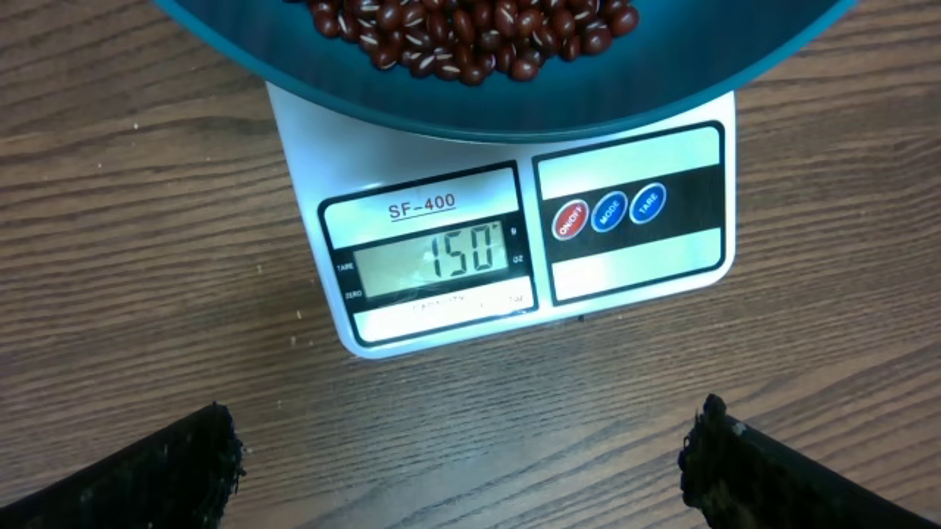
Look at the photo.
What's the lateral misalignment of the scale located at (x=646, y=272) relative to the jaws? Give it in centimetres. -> It comes to 6.6 centimetres to the right.
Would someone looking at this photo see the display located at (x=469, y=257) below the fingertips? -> No.
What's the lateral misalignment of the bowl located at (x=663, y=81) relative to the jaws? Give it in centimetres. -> It comes to 4.0 centimetres to the right.
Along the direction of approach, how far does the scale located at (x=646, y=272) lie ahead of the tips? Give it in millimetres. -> I'd say 91 millimetres.
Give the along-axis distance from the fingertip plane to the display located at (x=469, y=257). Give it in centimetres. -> Close to 8.5 centimetres.
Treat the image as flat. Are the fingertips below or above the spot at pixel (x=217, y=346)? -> In the image, the fingertips are below the spot at pixel (x=217, y=346).
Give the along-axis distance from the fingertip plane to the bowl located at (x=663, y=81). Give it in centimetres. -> The bowl located at (x=663, y=81) is 3.4 centimetres ahead.
